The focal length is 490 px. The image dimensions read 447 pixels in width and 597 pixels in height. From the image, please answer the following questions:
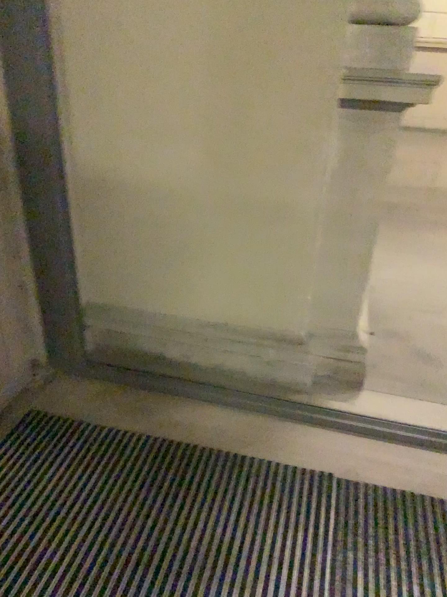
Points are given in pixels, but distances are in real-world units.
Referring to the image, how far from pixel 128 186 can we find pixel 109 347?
31.6 inches

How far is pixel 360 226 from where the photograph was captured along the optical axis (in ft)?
6.57

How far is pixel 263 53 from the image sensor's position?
67.7 inches

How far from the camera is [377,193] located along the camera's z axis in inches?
75.7

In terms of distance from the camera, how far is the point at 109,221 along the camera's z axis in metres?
2.19

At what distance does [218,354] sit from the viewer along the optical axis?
2.30 m

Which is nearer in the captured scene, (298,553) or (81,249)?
(298,553)

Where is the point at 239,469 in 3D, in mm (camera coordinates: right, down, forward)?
(64, 654, 1828)

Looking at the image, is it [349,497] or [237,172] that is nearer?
[349,497]

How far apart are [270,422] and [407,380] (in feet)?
2.48

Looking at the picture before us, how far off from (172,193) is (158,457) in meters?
1.05

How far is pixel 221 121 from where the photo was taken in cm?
186

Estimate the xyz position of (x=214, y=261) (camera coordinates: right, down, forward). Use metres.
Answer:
(-0.04, -0.13, 2.15)

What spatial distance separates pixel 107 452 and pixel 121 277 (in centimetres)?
80

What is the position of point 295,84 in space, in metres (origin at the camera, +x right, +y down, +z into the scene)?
(0.26, -0.73, 1.74)

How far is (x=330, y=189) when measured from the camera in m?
1.96

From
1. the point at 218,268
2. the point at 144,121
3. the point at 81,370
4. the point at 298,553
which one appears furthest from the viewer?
the point at 81,370

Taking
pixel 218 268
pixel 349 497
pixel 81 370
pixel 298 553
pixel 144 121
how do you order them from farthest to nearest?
pixel 81 370 → pixel 218 268 → pixel 144 121 → pixel 349 497 → pixel 298 553

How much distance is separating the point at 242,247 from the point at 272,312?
330mm

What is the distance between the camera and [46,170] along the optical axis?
1832mm

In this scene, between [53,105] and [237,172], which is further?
[237,172]

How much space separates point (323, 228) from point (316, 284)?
0.25 metres

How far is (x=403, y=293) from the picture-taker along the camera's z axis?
3.10m
